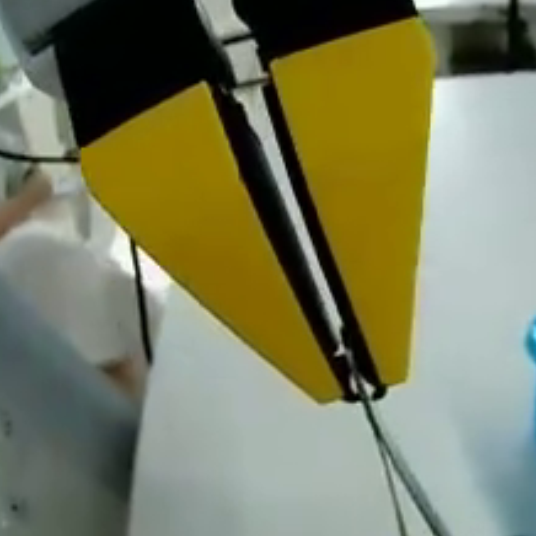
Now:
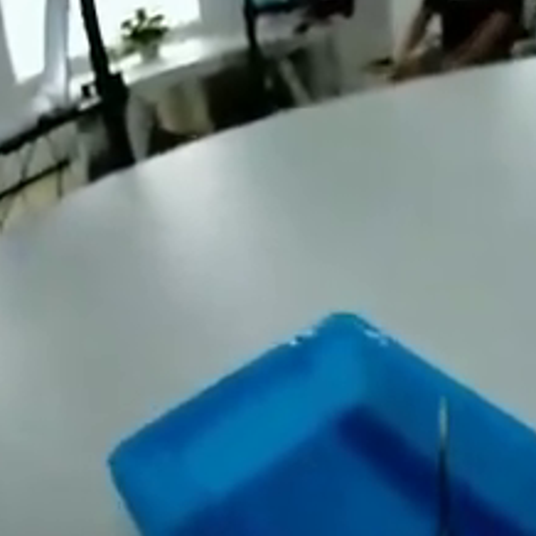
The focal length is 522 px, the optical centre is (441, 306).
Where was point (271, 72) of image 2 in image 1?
[518, 35]
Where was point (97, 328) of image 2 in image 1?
hidden
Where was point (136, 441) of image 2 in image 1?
out of view
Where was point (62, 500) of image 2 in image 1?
hidden
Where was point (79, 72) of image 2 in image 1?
out of view
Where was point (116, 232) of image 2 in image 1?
hidden
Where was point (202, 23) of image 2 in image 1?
out of view
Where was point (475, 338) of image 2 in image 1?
out of view
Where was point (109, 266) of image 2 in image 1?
hidden
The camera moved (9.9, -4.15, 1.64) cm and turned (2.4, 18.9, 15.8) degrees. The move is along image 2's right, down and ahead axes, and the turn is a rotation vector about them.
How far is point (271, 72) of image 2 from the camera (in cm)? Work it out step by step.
Same point in image 1: (518, 35)
Lens distortion: too large to triangulate
Depth by eye ≈ 201.5 cm
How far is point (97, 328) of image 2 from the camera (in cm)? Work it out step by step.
Same point in image 1: hidden, so can't triangulate
Depth by eye ≈ 31.8 cm
